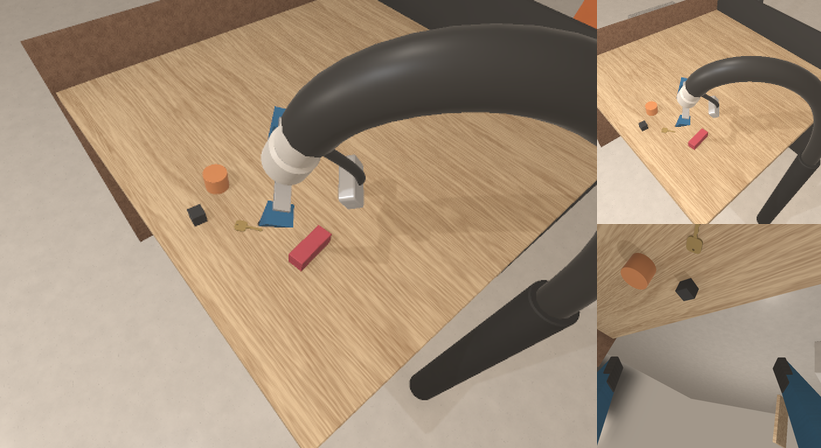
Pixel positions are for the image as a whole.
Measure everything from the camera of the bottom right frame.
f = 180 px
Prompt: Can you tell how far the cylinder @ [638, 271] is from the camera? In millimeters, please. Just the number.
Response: 301

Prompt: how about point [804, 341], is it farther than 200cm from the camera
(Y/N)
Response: N

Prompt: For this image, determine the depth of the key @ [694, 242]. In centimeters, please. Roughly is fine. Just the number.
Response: 27

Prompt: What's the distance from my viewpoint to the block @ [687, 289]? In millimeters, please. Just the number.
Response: 324

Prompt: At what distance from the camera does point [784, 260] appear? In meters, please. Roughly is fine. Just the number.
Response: 0.26

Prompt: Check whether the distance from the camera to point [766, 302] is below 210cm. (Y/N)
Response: Y

